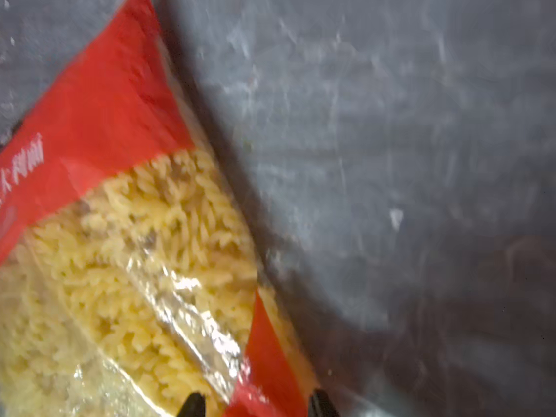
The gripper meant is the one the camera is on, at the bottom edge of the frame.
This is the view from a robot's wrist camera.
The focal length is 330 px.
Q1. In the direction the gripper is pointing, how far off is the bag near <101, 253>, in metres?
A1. 0.048 metres ahead.

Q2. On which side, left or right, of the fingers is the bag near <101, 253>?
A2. Easy: left.

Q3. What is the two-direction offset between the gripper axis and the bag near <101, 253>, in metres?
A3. It's 0.056 metres to the left and 0.020 metres up.

